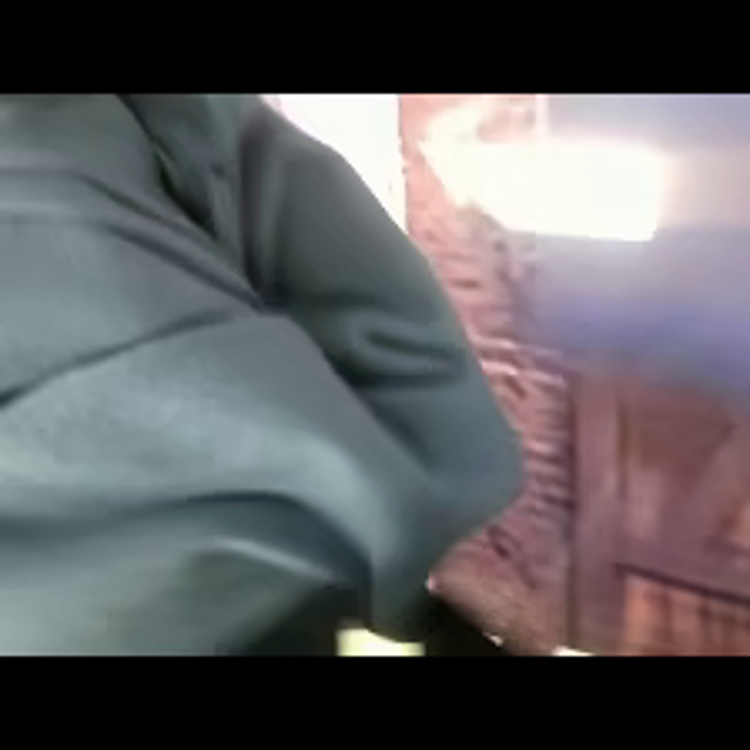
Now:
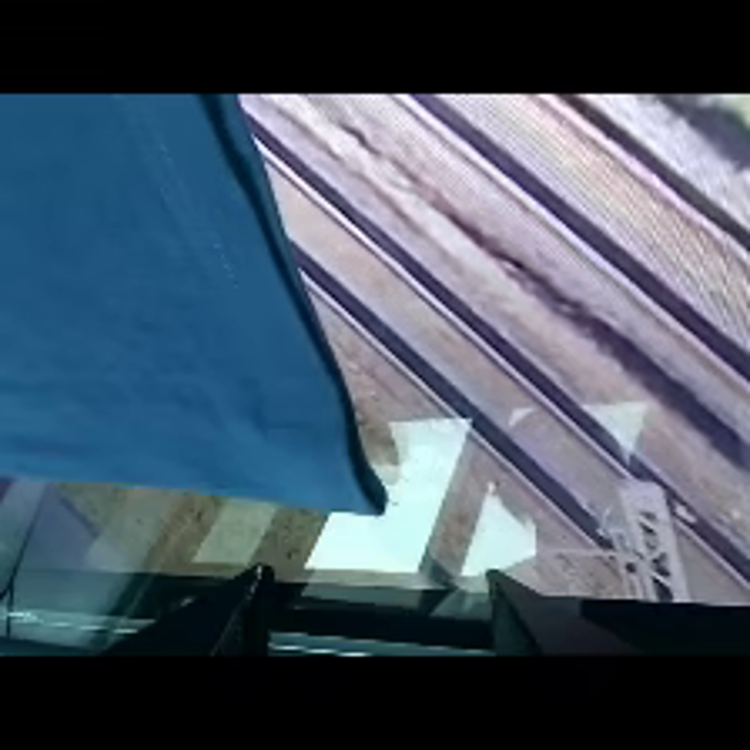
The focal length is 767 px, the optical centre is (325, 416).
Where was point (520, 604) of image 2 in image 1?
on the gripper
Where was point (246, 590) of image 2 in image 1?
on the gripper
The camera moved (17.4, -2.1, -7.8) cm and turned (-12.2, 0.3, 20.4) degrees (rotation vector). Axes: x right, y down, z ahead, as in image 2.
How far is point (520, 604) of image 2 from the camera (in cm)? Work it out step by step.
Same point in image 1: it moves with the camera, so can't triangulate
Estimated depth: about 16.6 cm
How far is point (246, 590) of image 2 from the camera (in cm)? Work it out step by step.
Same point in image 1: it moves with the camera, so can't triangulate
Estimated depth: about 17.4 cm
